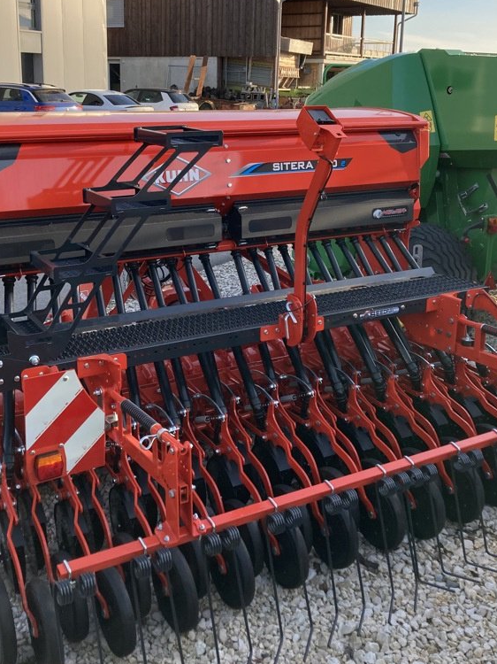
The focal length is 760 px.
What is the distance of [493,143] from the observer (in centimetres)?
499

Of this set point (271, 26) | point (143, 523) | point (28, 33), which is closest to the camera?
point (143, 523)

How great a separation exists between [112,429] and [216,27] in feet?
85.9

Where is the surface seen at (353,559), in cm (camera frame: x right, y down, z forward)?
(43, 92, 317)

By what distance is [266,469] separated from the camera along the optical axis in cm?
342

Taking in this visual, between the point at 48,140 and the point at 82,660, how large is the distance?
2055 mm

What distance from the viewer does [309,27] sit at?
29.3 meters

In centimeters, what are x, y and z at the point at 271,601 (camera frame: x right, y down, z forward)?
(9, 107, 309)

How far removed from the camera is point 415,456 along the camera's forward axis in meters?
3.13

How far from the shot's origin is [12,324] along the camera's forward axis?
2.94 metres

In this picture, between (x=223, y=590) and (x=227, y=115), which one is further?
(x=227, y=115)

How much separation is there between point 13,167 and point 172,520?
1630mm

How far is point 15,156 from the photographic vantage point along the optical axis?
3138 millimetres

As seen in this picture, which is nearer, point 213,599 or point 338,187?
point 213,599

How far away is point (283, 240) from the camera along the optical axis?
4.02 m

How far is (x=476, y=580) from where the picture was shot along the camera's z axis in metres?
3.26

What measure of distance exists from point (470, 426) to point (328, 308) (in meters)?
0.87

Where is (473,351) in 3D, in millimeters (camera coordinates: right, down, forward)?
(1052, 86, 3606)

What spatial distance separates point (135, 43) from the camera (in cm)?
2851

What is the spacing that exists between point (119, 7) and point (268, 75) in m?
6.89

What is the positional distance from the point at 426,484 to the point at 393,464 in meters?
0.33

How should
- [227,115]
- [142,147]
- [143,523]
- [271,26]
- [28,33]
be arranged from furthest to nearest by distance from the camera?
[271,26]
[28,33]
[227,115]
[142,147]
[143,523]

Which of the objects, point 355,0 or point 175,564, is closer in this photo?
point 175,564
